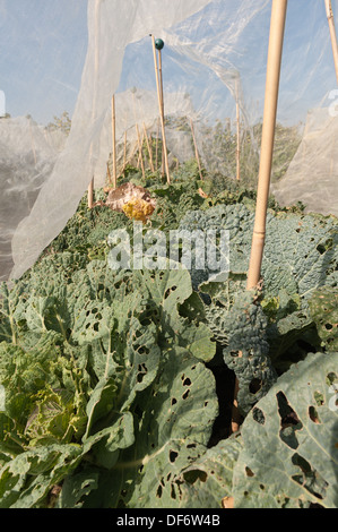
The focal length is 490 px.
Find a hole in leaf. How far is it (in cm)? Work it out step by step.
Pixel: (309, 477)
Edge pixels: (293, 455), (323, 496)
Size in pixels = √((323 − 293)² + (496 − 455)²) = 51 px
Physical size ≈ 6.4 cm
Distance from the camera = focal length × physical size / size in pixels = 490 × 6.4 / 51 = 61.5 cm
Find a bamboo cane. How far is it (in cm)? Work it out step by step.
Pixel: (161, 111)
Edge pixels: (153, 35), (169, 182)
Size in pixels = √((169 − 153)² + (182 − 35)²) = 148 px
Physical size ≈ 76.2 cm
Distance from the camera = focal length × physical size / size in pixels = 490 × 76.2 / 148 = 252.3 cm
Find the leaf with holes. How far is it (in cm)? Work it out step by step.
Pixel: (170, 431)
Edge pixels: (145, 507), (192, 358)
Size in pixels = √((192 − 145)² + (507 − 358)²) = 156 px
Physical size ≈ 24.4 cm
Distance from the camera = focal length × physical size / size in pixels = 490 × 24.4 / 156 = 76.6 cm
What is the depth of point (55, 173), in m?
1.36
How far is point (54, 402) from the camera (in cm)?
84.8
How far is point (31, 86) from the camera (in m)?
1.31
